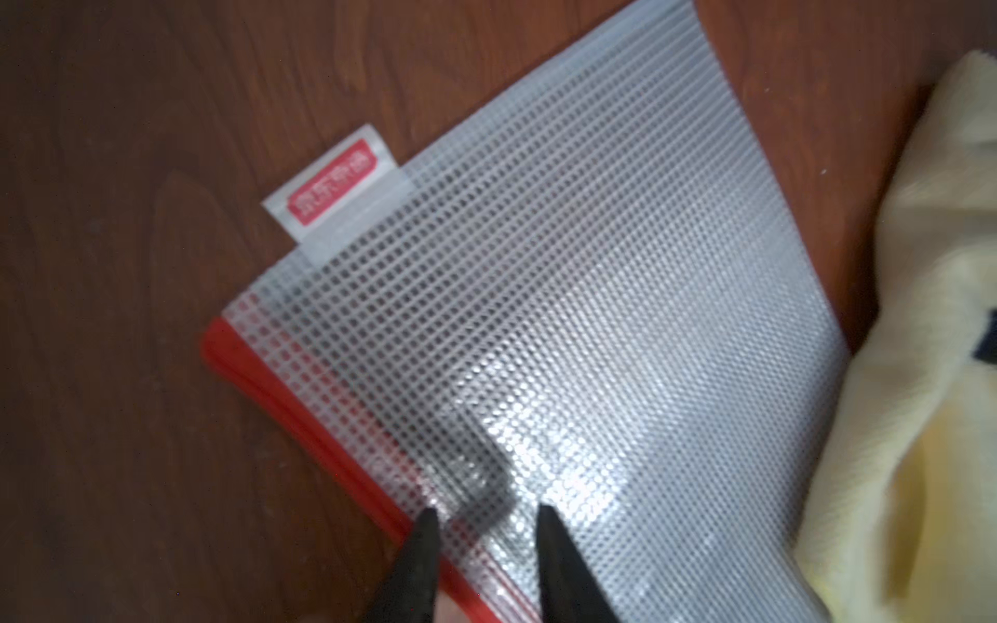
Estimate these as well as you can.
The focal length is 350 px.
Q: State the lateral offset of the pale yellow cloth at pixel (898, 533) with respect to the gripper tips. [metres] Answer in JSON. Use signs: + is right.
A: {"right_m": 0.176}
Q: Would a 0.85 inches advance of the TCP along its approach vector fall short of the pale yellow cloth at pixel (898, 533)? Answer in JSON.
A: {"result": true}
